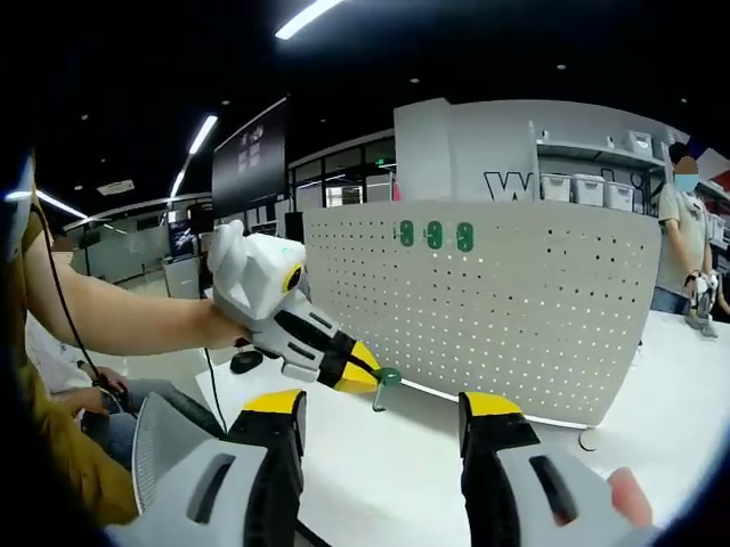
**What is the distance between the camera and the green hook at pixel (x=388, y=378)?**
Estimated at 21.4 centimeters.

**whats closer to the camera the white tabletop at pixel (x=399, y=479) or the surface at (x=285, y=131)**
The white tabletop at pixel (x=399, y=479) is closest.

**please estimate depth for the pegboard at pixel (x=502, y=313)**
Close to 33.3 centimeters.

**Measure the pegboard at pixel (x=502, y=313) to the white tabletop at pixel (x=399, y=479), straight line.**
It comes to 29.5 centimeters.

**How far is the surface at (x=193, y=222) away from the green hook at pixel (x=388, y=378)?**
Looks like 381.2 centimeters.

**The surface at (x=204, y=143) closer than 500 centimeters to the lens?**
Yes.

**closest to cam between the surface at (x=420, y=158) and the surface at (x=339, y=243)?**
The surface at (x=339, y=243) is closer to the camera.

